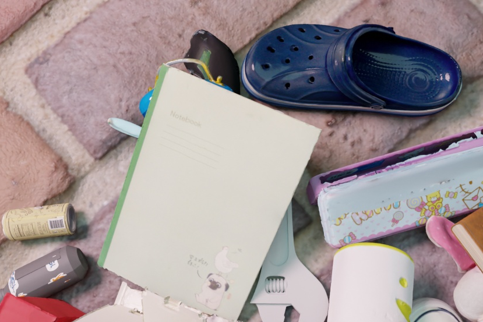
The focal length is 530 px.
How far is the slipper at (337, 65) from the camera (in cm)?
61.5
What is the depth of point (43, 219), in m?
0.627
